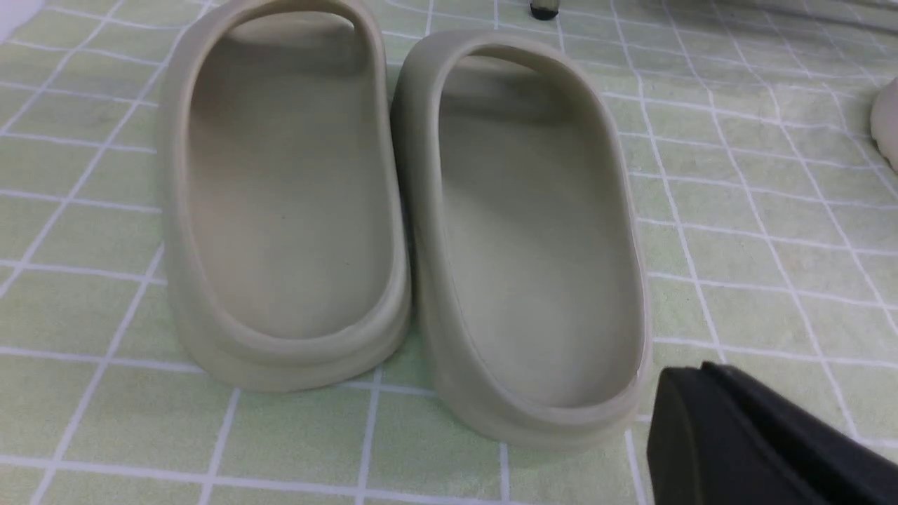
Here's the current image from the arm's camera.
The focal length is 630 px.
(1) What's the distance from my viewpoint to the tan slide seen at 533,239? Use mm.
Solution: About 279 mm
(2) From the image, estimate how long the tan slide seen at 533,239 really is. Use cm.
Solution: About 16.6 cm
